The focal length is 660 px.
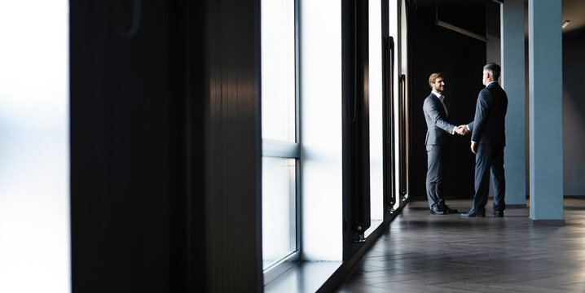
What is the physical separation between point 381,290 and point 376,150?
11.2 feet

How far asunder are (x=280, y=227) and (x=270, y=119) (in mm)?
521

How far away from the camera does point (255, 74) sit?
1827mm

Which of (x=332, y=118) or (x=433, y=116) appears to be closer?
(x=332, y=118)

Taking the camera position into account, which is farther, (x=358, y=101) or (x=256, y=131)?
(x=358, y=101)

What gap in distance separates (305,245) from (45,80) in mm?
2630

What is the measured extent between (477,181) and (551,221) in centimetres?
103

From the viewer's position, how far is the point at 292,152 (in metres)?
3.37

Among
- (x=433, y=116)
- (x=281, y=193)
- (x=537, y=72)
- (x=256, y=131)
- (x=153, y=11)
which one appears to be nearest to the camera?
(x=153, y=11)

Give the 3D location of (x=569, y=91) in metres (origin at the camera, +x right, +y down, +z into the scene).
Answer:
(5.67, -1.13, 13.61)

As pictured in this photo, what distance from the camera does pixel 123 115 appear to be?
118cm

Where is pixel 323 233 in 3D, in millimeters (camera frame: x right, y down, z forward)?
(161, 457, 3496)

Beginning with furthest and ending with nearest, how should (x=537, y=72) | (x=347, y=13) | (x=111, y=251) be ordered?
(x=537, y=72) > (x=347, y=13) > (x=111, y=251)

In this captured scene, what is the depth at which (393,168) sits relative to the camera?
7258mm

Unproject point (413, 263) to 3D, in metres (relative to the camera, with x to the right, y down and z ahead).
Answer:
(0.71, 0.69, 3.92)

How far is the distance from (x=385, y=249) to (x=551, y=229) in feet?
7.12

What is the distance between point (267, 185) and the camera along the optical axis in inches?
114

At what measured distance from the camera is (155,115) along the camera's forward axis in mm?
1323

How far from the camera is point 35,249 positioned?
39.6 inches

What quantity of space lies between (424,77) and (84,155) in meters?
11.4

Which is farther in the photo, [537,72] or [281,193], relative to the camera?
[537,72]

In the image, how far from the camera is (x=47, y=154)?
991 mm

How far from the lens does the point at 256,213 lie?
5.89 ft
